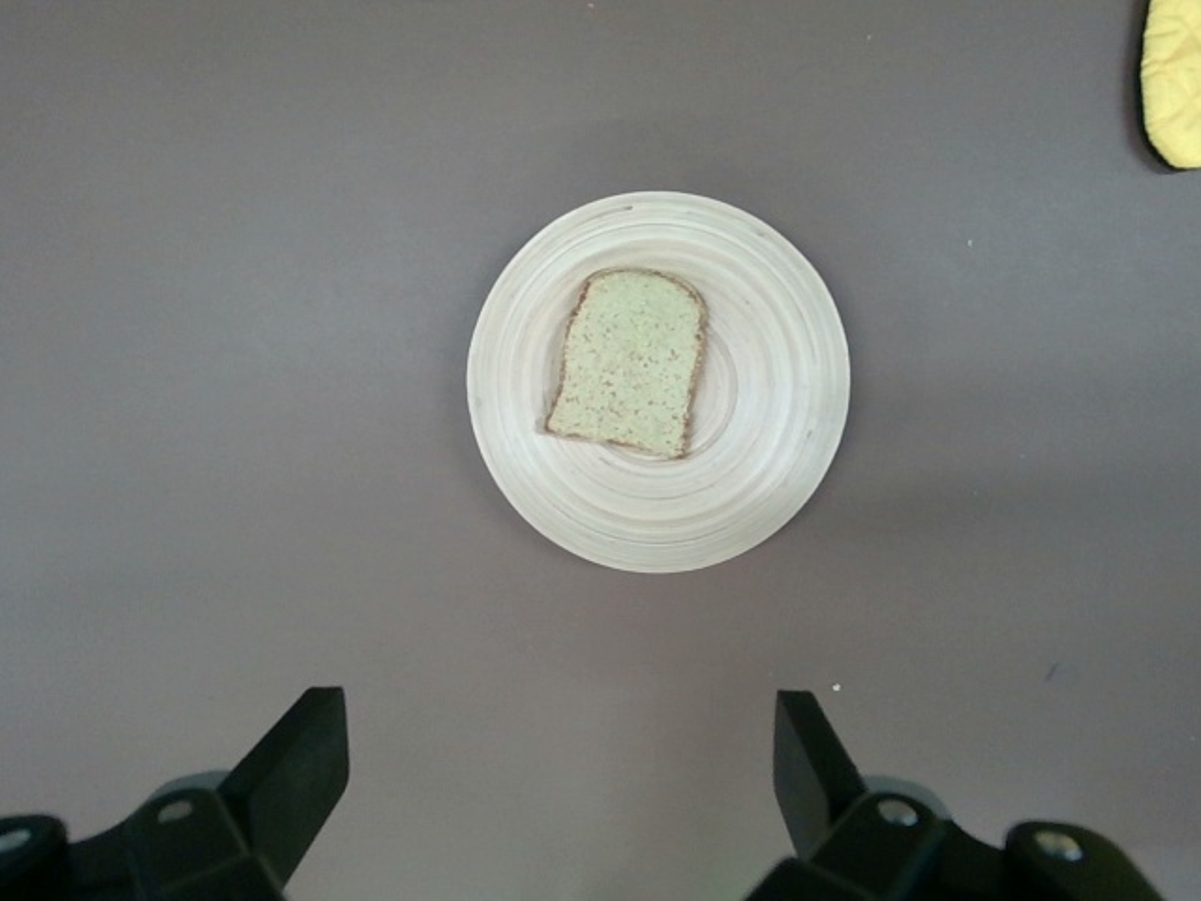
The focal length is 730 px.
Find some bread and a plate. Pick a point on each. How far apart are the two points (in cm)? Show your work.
Bread: at (633, 363), depth ≈ 58.6 cm
Plate: at (751, 453), depth ≈ 60.3 cm
Offset in the image plane ≈ 12.2 cm
Depth offset = 60.3 − 58.6 = 1.7 cm
Total distance = √(offset in the image plane² + depth offset²) = √(12.2² + 1.7²) = 12.3 cm
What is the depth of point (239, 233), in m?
0.613
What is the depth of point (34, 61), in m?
0.598
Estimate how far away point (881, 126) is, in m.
0.577
